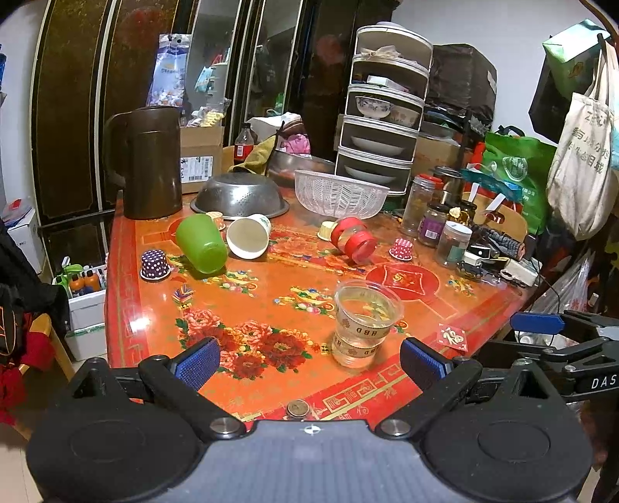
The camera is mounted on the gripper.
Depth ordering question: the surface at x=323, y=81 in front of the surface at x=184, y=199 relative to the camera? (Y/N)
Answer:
N
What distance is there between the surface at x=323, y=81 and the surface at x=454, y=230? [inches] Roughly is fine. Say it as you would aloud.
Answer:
forty-nine inches
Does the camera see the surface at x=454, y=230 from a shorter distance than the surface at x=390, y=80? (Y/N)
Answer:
Y
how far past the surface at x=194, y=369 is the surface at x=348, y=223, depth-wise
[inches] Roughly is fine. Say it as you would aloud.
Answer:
sixteen inches
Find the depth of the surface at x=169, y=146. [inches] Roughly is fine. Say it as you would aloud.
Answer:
twenty-one inches
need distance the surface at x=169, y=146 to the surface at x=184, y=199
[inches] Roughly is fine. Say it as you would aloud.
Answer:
seven inches
